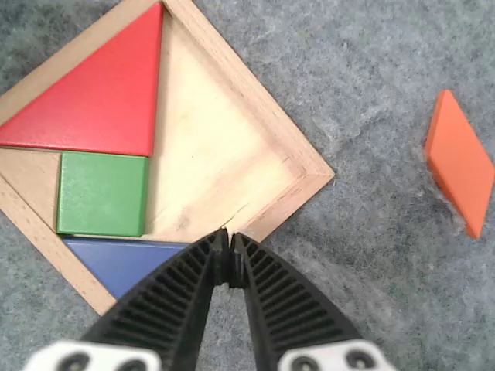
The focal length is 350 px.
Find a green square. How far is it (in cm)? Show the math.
Position in the image: (102, 193)
Endpoints: (58, 192), (146, 197)
Apparent span = sqrt((146 - 58)^2 + (197 - 192)^2) = 88 px
Physical span ≈ 3.7 cm
Distance = focal length * physical span / apparent span = 350 * 3.7 / 88 = 14.7 cm
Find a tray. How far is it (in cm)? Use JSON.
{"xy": [263, 108], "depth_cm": 16.9}
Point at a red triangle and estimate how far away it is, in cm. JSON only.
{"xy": [108, 100], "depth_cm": 15.8}
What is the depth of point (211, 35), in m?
0.167
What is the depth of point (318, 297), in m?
0.093
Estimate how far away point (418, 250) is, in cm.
17.9
